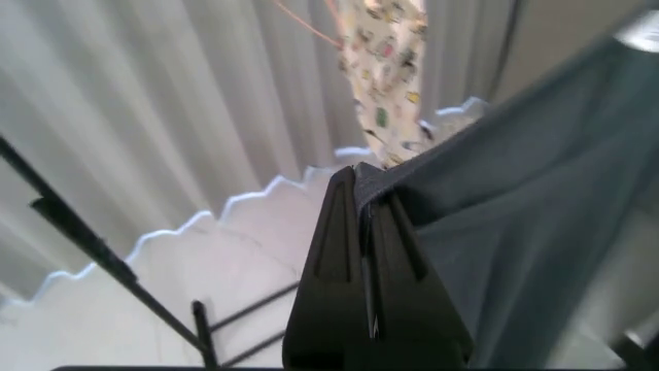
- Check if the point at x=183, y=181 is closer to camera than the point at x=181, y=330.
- no
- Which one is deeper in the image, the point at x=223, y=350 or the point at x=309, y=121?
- the point at x=309, y=121
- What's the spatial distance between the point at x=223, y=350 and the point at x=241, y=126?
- 2.7 ft
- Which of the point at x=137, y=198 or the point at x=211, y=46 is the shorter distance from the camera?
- the point at x=211, y=46
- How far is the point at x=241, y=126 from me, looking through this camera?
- 4.4 ft
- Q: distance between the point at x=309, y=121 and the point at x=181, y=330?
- 3.0 ft
